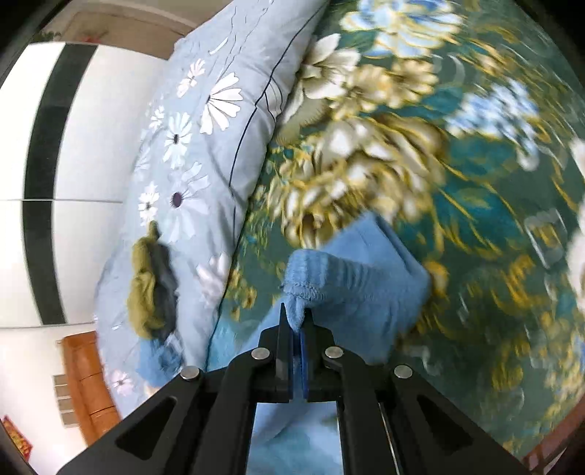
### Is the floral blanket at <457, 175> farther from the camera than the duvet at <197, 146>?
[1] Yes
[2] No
2

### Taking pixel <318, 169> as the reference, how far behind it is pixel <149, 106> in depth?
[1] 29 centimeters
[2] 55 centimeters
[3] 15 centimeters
2

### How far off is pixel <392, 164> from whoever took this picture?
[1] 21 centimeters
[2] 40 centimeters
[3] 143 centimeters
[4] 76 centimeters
1

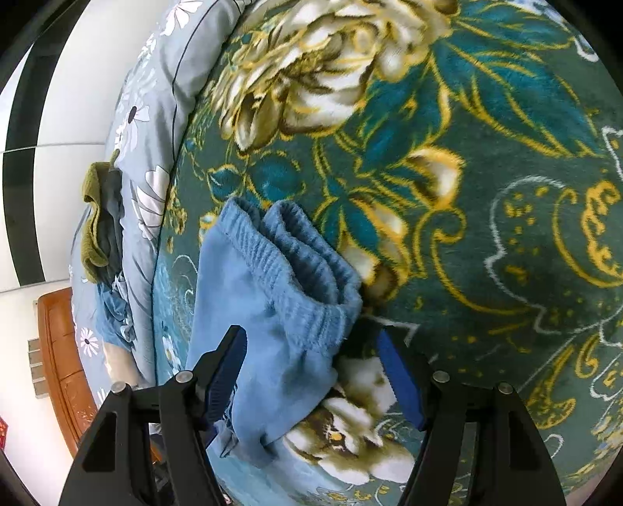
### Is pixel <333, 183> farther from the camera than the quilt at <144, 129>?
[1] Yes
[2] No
2

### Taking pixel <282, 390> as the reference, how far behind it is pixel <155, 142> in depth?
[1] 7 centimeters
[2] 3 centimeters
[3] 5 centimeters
1

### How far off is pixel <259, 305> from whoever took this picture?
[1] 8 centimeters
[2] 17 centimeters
2

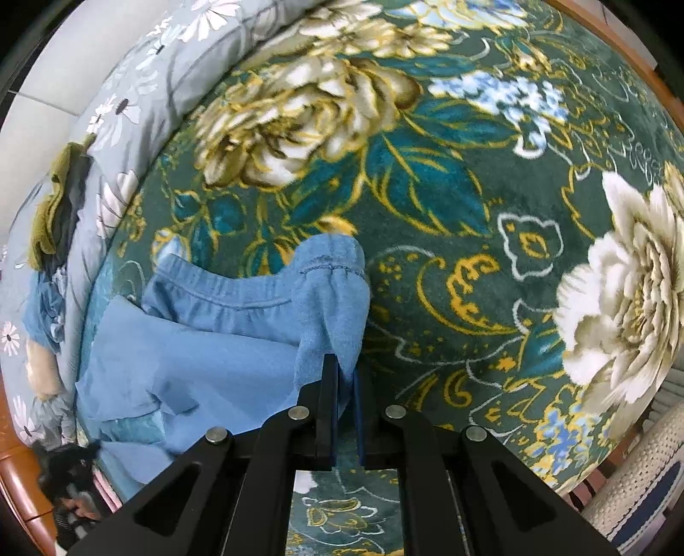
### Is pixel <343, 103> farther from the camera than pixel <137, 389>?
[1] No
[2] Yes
1

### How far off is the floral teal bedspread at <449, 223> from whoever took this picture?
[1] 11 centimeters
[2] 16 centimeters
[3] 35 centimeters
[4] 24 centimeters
2

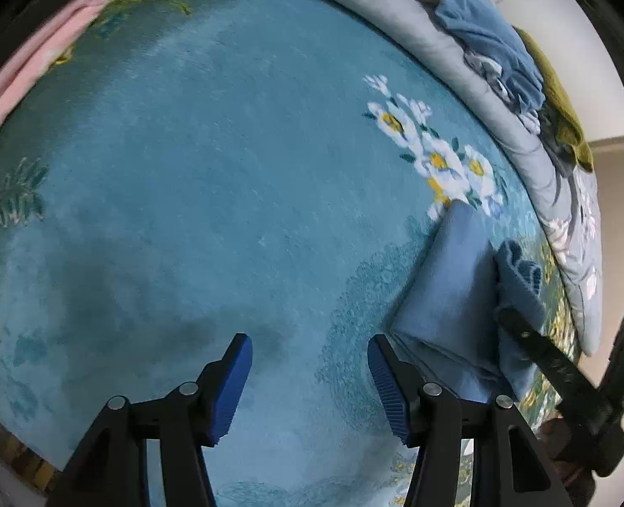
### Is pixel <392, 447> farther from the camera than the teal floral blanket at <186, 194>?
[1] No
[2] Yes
2

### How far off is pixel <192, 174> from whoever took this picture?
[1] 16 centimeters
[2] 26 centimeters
1

